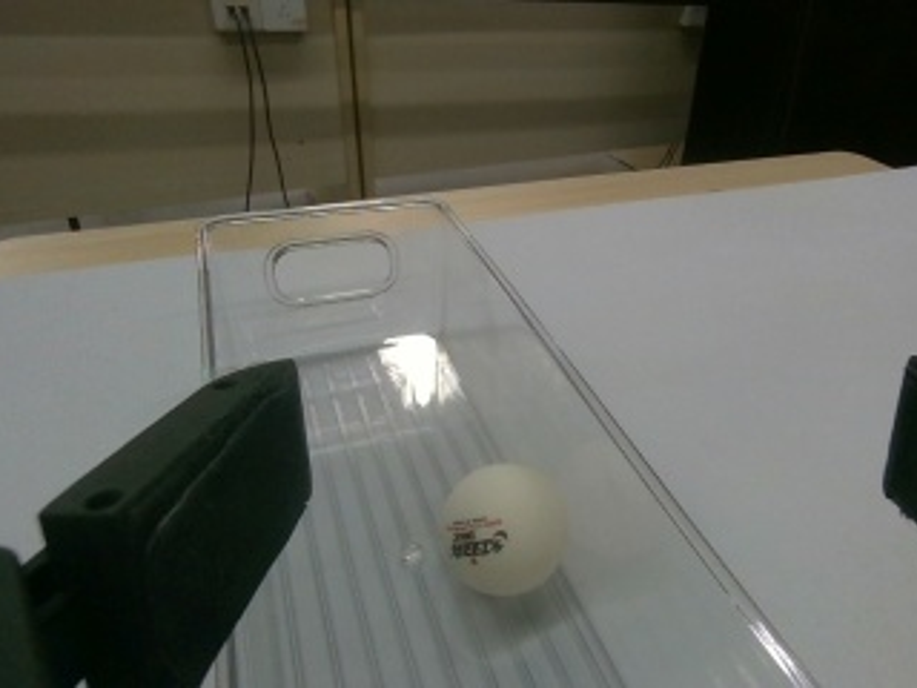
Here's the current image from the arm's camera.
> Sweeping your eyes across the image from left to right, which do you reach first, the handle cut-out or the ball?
the handle cut-out
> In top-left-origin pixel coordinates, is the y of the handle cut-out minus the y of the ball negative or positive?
negative
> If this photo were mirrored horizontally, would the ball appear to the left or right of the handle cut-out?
left
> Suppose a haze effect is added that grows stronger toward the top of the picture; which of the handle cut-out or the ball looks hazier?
the handle cut-out
